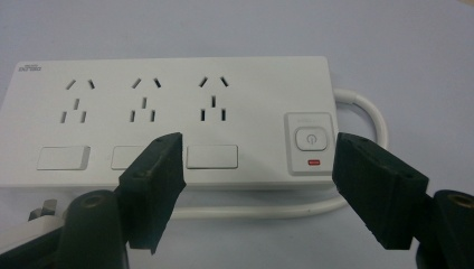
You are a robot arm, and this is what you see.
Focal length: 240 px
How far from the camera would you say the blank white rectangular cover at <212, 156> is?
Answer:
14.1 centimetres.
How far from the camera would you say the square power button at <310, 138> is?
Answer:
14.1 centimetres.
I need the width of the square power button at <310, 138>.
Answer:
1.8 centimetres.
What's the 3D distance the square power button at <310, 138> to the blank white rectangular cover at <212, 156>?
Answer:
5.7 centimetres.
